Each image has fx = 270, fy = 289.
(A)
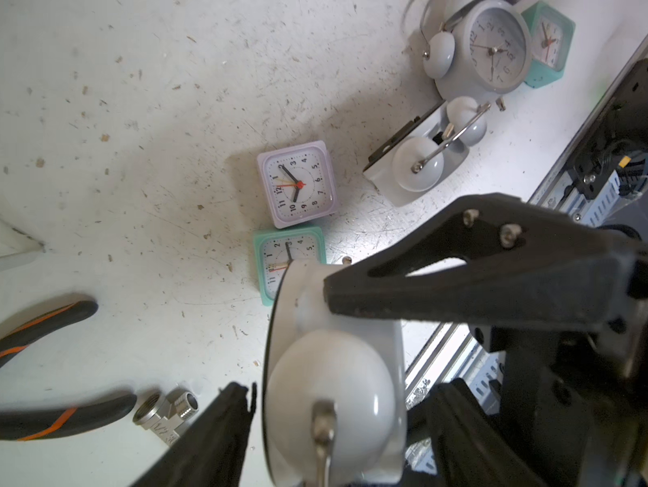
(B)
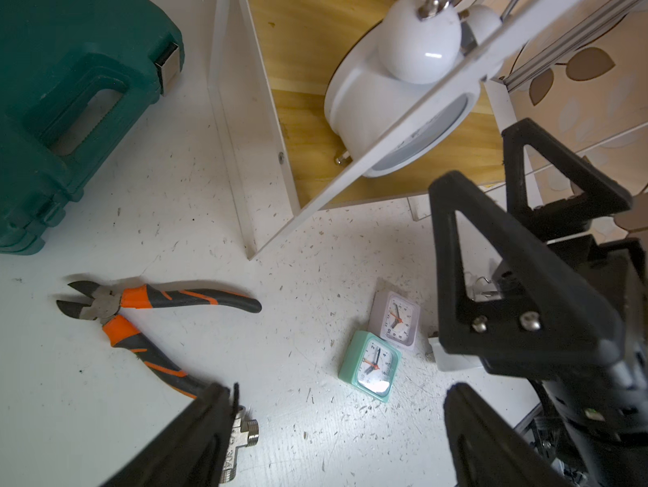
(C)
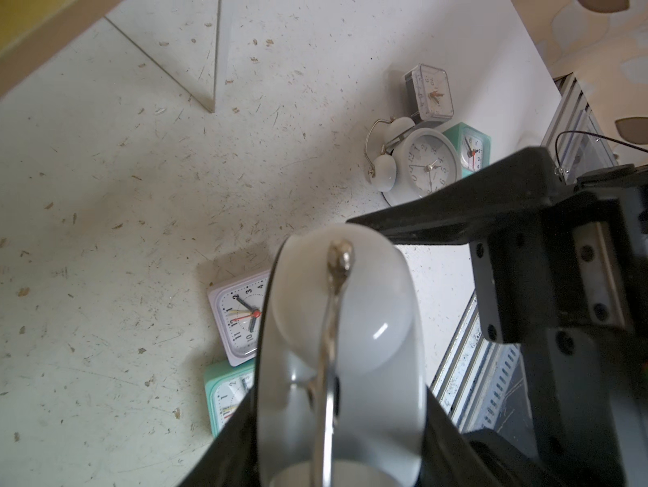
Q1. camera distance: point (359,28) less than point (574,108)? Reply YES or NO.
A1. YES

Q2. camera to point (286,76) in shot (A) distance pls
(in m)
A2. 0.244

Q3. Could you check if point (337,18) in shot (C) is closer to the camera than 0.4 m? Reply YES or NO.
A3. YES

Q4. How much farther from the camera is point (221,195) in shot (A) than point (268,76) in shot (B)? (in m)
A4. 0.062

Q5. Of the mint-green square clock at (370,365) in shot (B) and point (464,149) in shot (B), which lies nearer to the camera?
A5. point (464,149) in shot (B)

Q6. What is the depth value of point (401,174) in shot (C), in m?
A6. 0.271

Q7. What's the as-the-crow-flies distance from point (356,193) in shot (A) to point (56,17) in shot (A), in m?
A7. 0.252

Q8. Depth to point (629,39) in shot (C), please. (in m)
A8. 0.436

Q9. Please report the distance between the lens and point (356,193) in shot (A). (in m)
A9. 0.274

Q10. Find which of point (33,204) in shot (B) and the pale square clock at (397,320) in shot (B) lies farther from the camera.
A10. pale square clock at (397,320) in shot (B)

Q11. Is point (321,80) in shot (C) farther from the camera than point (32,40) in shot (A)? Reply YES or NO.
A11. YES

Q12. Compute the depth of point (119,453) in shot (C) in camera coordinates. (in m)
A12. 0.206

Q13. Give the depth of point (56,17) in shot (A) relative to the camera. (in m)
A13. 0.201

